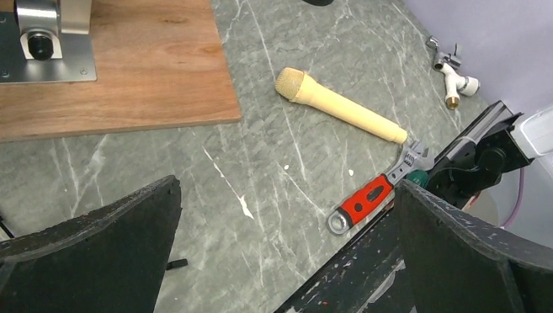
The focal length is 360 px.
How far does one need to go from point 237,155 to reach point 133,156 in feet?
0.421

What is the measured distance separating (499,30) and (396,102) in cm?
29.6

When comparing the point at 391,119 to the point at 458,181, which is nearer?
the point at 458,181

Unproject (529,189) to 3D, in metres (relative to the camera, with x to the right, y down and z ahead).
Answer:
(0.506, 0.067, 0.689)

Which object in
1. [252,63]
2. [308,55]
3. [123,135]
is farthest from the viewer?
[308,55]

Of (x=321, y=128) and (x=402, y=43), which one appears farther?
(x=402, y=43)

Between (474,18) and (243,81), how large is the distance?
1.776 ft

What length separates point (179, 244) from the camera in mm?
424

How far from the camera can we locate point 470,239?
84 millimetres

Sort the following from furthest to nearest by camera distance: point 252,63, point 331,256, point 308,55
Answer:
1. point 308,55
2. point 252,63
3. point 331,256

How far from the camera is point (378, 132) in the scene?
580mm

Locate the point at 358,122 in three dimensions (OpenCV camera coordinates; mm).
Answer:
(131, -54, 568)

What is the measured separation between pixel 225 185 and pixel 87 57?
0.753 ft

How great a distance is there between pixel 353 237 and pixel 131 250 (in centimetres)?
44.9

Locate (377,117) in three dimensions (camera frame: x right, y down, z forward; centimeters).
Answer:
(16.3, -6.3, 57.5)

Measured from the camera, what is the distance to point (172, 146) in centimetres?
46.6

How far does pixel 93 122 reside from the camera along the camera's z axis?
430 mm

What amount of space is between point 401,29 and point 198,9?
1.430ft

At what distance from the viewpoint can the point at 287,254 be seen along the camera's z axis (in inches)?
18.29

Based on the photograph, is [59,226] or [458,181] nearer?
[59,226]

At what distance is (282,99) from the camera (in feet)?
1.829

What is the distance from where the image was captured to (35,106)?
0.413 meters

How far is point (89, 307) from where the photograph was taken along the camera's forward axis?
9.0cm
